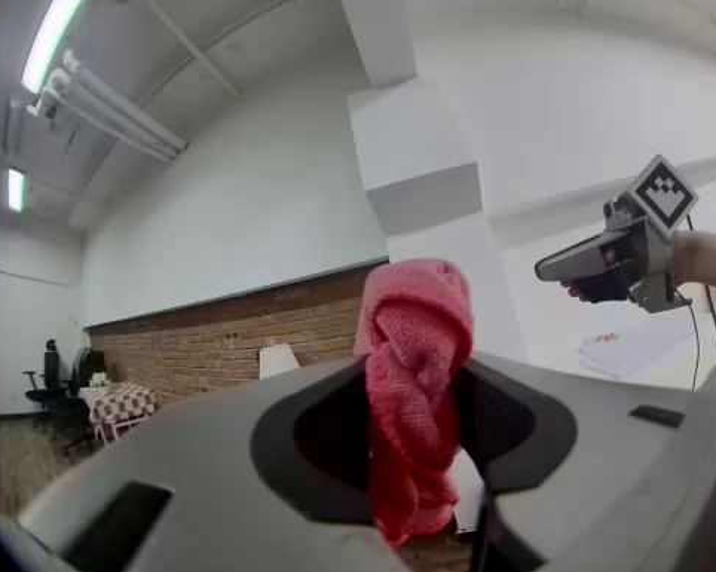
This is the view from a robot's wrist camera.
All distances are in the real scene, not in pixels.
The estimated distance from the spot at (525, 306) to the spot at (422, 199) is 63.2 cm.
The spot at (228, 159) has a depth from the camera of 128.2 cm.
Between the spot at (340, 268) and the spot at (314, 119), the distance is 89.3 cm.
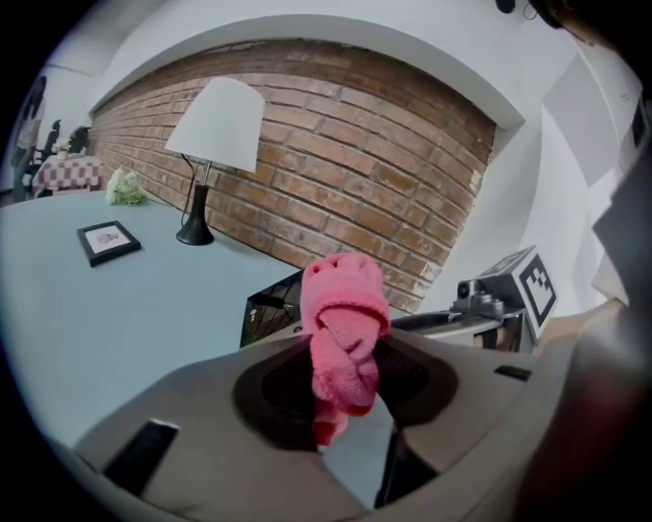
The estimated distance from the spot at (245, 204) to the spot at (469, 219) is 63.1 cm.
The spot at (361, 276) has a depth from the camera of 9.5 cm.
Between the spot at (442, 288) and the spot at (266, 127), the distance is 65.5 cm.
